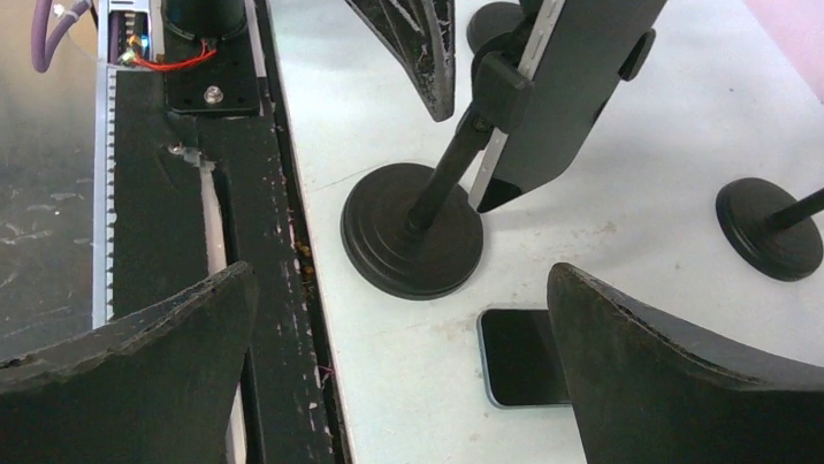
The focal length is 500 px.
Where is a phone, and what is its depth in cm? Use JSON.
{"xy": [518, 348], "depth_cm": 36.1}
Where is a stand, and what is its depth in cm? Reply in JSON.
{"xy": [769, 227], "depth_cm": 48.5}
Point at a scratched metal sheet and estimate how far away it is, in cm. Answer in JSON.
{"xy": [0, 115], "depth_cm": 34.3}
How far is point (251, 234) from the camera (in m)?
0.353
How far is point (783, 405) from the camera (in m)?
0.056
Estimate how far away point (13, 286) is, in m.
0.294
